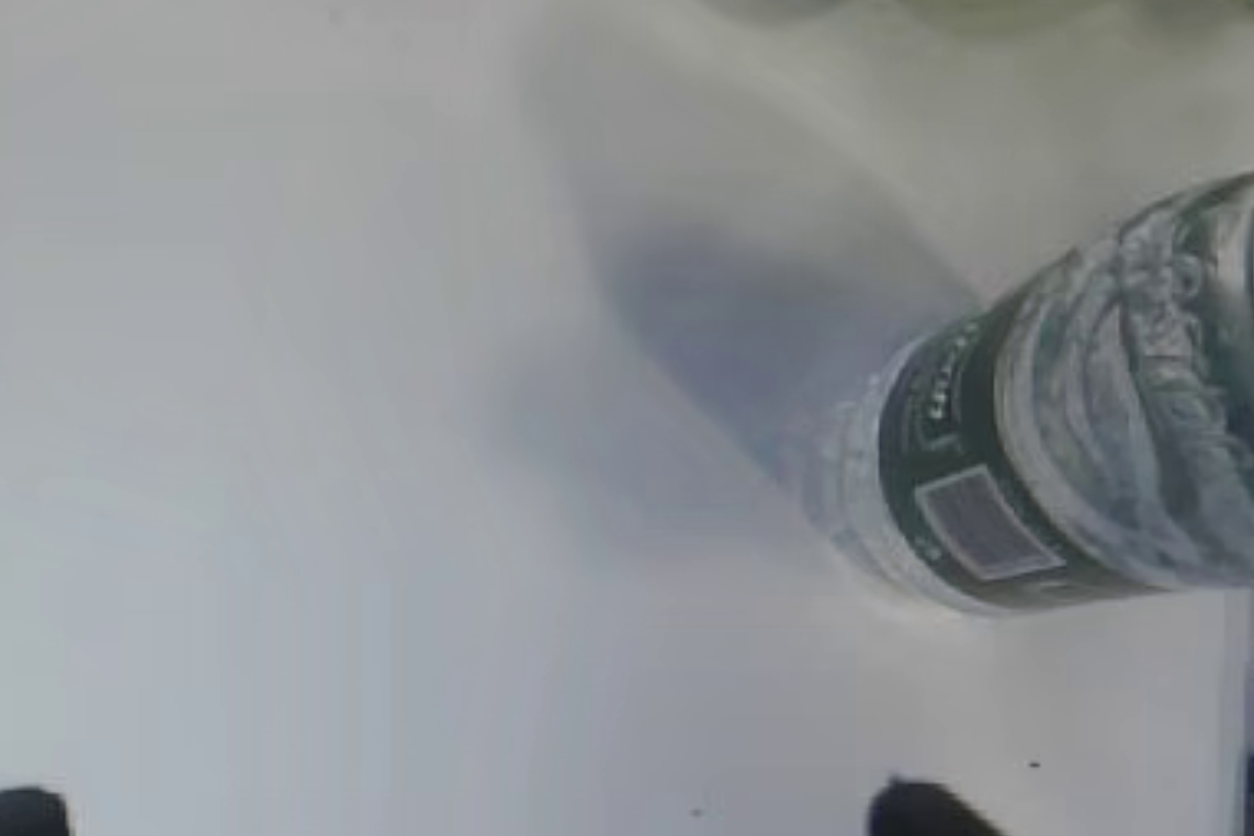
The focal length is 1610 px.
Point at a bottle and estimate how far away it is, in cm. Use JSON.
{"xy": [1235, 396], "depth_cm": 21.6}
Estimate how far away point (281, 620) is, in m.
0.322
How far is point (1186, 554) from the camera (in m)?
0.238
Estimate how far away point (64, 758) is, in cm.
31.4
